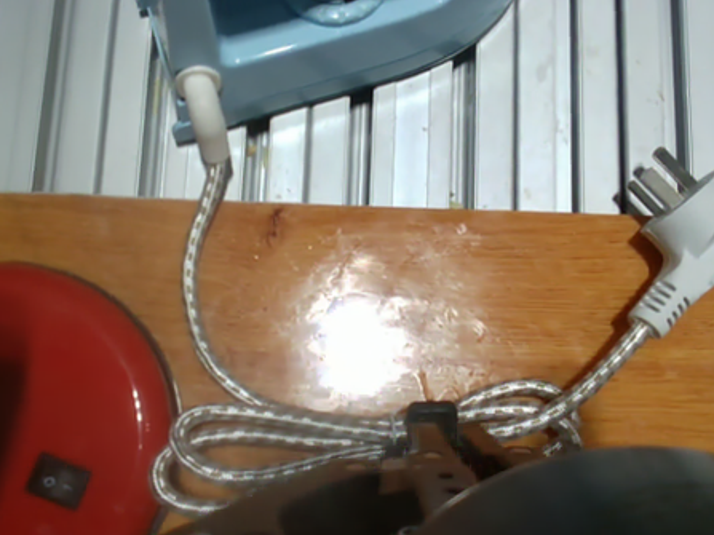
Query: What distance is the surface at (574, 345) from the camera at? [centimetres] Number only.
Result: 30
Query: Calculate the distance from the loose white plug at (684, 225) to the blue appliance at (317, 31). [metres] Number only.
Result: 0.16
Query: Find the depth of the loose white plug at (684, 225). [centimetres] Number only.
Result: 28
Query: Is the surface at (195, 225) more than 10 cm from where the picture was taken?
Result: yes
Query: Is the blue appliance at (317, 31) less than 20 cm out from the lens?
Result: no
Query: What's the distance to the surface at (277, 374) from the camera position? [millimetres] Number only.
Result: 294
